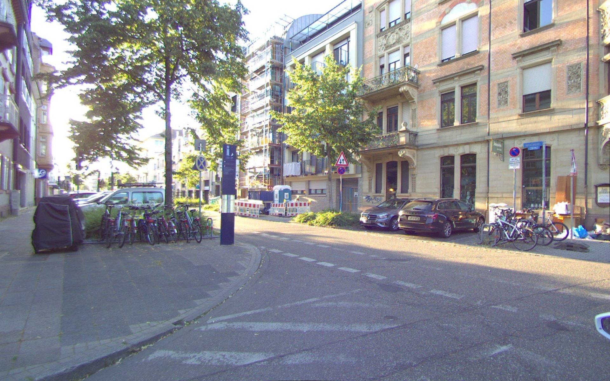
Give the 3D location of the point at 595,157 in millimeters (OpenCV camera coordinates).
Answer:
(12045, -1443, 13076)

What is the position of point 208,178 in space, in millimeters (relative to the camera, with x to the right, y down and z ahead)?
(-15093, -2075, 47952)

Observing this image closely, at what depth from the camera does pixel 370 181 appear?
22.7 m

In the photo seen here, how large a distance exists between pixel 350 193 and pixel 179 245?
18092 millimetres

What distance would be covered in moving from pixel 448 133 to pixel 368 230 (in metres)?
8.69

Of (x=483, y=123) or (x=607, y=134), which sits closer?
(x=607, y=134)

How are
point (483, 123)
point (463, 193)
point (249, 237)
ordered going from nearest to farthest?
point (249, 237)
point (483, 123)
point (463, 193)

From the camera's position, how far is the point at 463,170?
2246 cm

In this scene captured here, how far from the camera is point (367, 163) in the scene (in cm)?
2256

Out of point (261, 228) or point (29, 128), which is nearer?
point (261, 228)

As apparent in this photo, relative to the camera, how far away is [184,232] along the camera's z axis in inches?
389

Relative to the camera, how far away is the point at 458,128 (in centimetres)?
1771

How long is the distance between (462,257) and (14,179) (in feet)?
87.8

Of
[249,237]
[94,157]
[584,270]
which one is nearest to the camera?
[584,270]

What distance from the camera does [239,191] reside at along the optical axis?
3964 cm

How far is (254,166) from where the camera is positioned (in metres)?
33.9

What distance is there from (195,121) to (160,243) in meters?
7.73

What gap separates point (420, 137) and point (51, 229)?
724 inches

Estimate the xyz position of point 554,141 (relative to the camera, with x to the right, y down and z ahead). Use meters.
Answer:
(11.14, -2.21, 14.12)

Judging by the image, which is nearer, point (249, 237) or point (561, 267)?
point (561, 267)

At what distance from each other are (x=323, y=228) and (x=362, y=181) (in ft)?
33.2

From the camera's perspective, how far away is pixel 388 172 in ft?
82.6

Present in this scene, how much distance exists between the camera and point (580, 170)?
13345 millimetres
